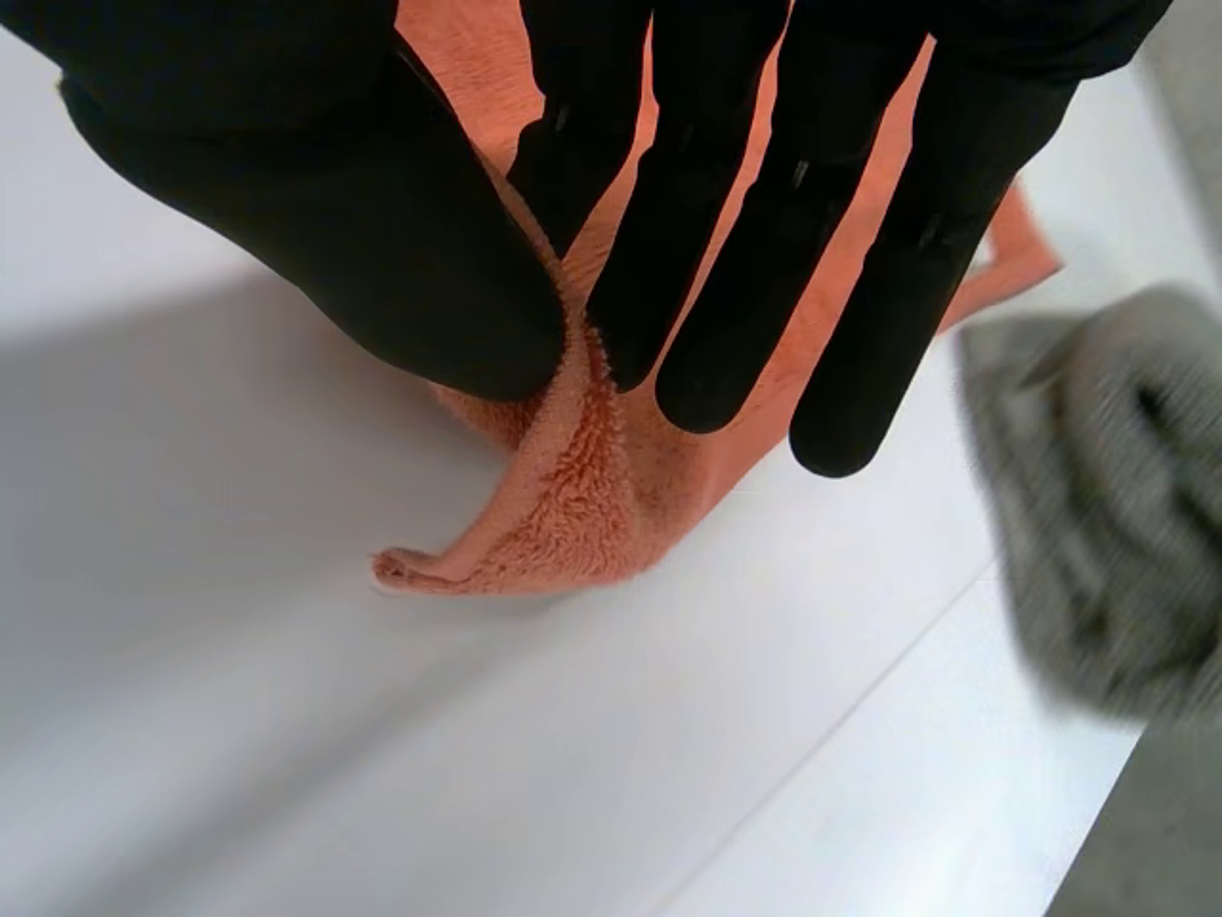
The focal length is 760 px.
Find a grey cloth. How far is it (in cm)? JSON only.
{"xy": [1096, 411], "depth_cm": 27.8}
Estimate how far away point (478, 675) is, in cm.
19.2
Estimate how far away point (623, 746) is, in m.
0.211
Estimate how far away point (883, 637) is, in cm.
27.4
